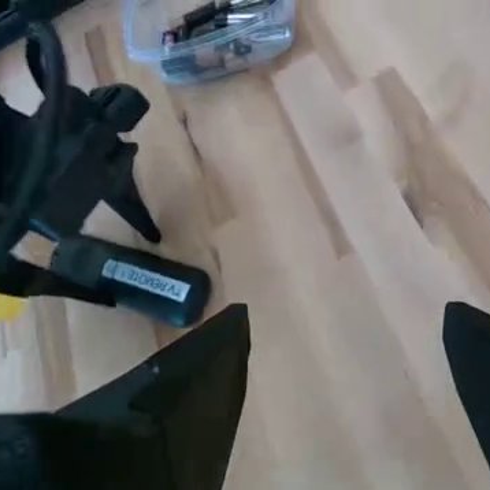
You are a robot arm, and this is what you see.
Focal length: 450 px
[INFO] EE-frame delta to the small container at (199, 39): 10.2 centimetres left, then 8.8 centimetres up, then 30.5 centimetres forward
